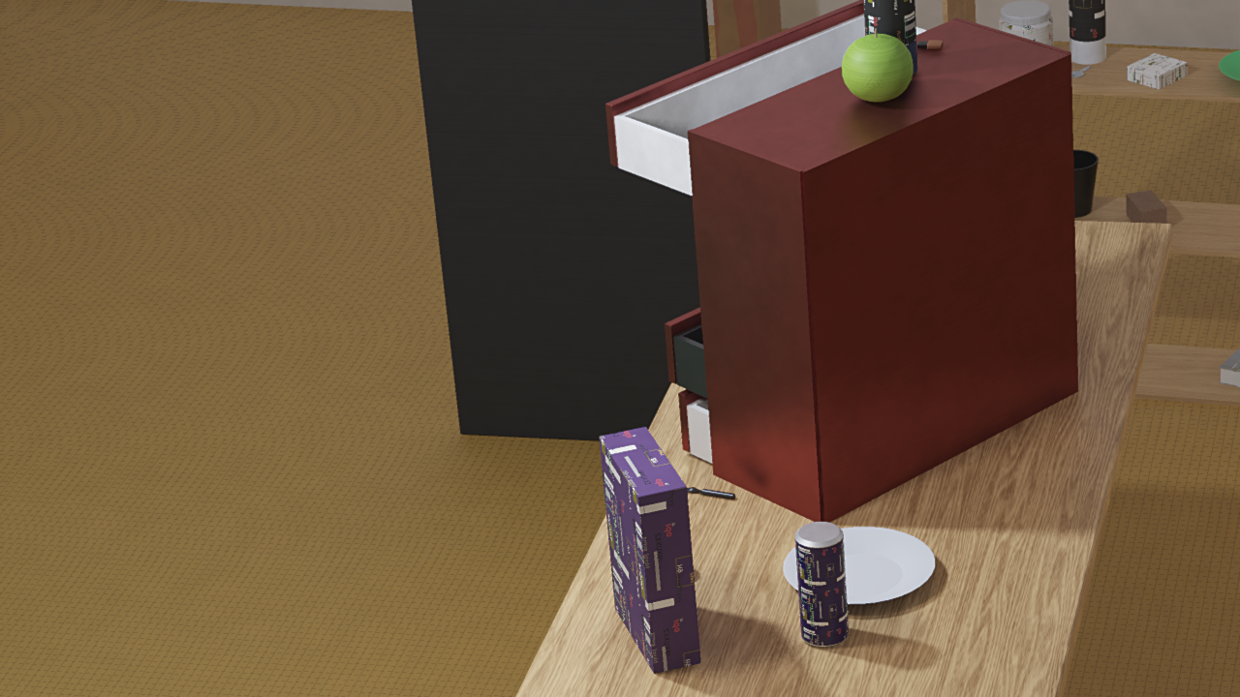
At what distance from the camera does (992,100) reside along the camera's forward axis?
3.96m

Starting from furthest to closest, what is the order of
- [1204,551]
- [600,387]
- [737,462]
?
[600,387], [1204,551], [737,462]

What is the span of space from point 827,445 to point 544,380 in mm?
1845

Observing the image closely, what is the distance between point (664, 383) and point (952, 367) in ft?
5.50

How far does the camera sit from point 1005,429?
4.15m

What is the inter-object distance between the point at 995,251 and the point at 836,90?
0.901 ft

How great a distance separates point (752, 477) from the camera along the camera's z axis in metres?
4.05

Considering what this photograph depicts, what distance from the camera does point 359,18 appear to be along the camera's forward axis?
7.70 metres

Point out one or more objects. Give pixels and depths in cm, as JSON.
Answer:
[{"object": "box", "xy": [650, 549], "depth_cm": 364.8}]

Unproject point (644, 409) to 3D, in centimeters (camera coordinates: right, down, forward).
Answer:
(4.2, 10.2, 572.6)

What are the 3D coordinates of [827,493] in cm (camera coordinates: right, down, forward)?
(24.3, 16.9, 396.7)

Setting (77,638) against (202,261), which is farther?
(202,261)

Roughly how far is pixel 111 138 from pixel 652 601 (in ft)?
12.26

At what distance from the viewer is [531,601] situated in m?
5.32

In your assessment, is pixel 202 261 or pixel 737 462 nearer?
pixel 737 462

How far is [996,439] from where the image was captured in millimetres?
4134

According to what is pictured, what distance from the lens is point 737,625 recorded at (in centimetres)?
379.3

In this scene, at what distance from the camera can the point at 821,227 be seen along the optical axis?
150.57 inches
